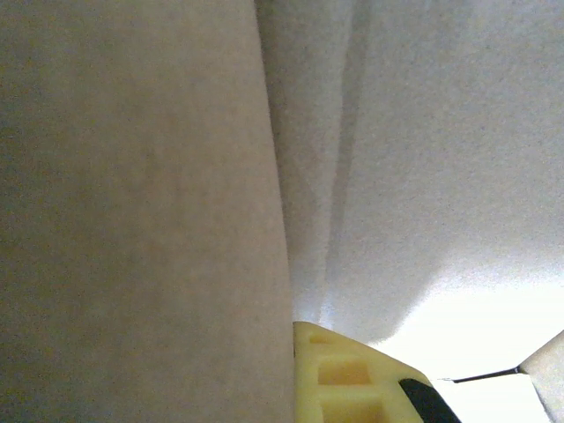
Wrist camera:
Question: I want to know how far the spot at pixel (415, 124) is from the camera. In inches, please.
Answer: Depth: 3 in.

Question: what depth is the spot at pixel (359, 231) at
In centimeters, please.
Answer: Roughly 9 cm.

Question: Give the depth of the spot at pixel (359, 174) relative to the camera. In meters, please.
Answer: Estimated at 0.08 m.

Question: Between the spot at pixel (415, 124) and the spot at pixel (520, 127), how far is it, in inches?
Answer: I get 1 in.

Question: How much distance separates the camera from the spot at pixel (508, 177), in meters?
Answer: The camera is 0.09 m from the spot at pixel (508, 177).

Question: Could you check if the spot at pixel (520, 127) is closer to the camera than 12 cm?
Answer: yes

